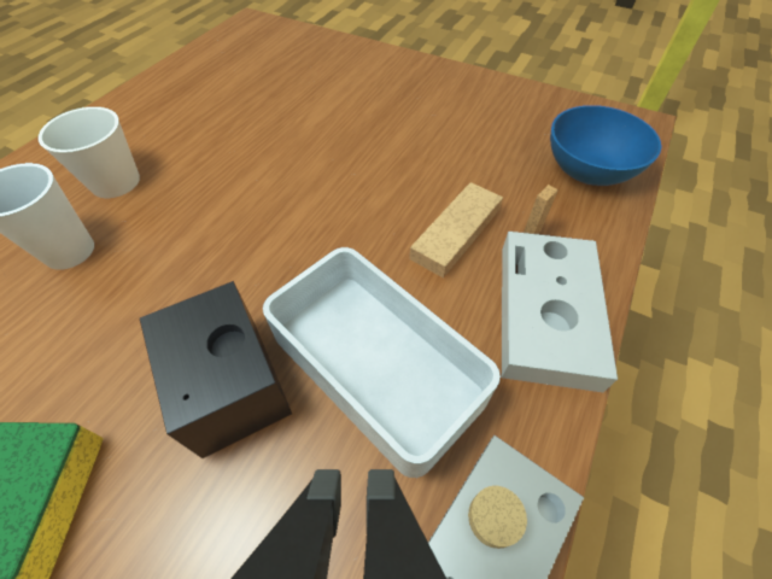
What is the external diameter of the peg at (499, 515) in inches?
approx. 1.4 inches
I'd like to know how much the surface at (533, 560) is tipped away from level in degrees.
approx. 0°
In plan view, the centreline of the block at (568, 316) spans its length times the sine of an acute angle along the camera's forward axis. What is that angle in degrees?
approx. 81°
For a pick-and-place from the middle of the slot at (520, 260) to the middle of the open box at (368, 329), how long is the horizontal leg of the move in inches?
approx. 6.7 inches
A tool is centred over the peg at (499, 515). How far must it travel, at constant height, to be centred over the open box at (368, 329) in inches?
approx. 6.0 inches
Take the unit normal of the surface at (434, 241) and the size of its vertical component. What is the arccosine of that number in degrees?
approx. 0°
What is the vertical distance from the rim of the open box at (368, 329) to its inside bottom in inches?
approx. 1.7 inches
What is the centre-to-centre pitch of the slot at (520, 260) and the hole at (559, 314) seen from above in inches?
approx. 2.7 inches
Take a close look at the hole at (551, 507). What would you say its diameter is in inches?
approx. 0.7 inches
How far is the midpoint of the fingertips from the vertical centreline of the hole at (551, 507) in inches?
approx. 4.9 inches
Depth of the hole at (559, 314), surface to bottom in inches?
approx. 0.9 inches
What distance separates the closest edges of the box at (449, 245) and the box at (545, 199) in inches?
approx. 1.6 inches
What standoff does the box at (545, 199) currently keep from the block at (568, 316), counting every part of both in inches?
approx. 0.6 inches
